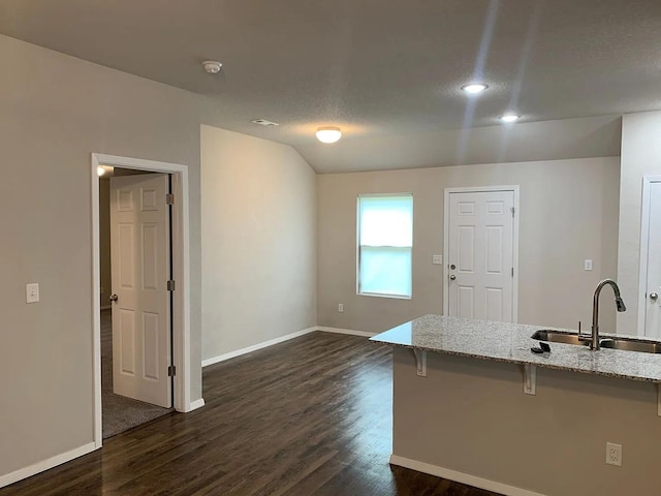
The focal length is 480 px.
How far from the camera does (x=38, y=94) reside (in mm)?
3062

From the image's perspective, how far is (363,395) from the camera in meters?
4.61

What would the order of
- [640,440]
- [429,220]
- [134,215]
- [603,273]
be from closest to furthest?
[640,440] < [134,215] < [603,273] < [429,220]

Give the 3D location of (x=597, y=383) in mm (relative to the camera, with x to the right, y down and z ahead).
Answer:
(1455, 740, 2613)

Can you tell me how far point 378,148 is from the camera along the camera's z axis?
6461 millimetres

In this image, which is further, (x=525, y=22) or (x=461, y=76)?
(x=461, y=76)

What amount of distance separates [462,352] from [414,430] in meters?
0.78

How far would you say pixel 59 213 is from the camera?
10.5ft

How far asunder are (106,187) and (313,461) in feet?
25.4

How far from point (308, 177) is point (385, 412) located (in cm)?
413

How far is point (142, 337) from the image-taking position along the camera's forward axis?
4.36 metres

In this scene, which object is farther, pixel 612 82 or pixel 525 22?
pixel 612 82

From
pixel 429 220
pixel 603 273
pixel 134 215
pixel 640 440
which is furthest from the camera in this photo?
pixel 429 220

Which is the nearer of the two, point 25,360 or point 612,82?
point 25,360

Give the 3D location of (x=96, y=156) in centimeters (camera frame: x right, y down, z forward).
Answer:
(-165, -65, 339)

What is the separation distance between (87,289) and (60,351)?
0.44m

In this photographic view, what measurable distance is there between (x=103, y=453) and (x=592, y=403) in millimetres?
3194

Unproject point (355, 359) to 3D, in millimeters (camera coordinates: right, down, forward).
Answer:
(310, 1362, 5883)

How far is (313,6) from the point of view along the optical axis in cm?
240

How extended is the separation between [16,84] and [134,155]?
2.94 ft

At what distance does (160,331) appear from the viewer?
422 cm

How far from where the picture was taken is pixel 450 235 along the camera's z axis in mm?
6543

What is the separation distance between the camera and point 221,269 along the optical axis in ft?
18.8
